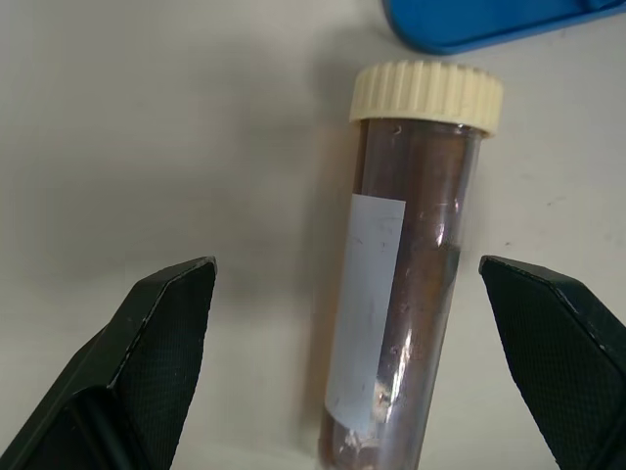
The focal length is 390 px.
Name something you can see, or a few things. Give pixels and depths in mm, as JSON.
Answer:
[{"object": "loose test tube", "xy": [411, 265], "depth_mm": 93}]

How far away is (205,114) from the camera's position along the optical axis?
0.111 meters

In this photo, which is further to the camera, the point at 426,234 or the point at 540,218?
the point at 540,218

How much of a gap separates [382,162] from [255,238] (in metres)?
0.045

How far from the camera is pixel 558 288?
0.072 metres

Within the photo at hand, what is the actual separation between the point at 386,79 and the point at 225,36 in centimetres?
4.9

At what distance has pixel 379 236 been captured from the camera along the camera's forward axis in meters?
0.094

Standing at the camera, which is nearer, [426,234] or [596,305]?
[596,305]

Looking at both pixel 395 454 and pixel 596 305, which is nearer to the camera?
pixel 596 305

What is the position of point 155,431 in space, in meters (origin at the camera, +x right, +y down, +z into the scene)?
(-0.027, 0.033, 0.066)

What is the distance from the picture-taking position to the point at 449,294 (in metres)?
0.100

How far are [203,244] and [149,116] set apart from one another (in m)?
0.040

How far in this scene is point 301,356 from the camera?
0.124 m

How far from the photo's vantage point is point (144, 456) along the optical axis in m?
0.062

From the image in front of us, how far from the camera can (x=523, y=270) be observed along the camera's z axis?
8.3 centimetres

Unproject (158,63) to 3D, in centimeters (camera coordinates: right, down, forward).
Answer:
(-4.4, -4.9, 10.9)

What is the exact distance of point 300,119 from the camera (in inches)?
4.38
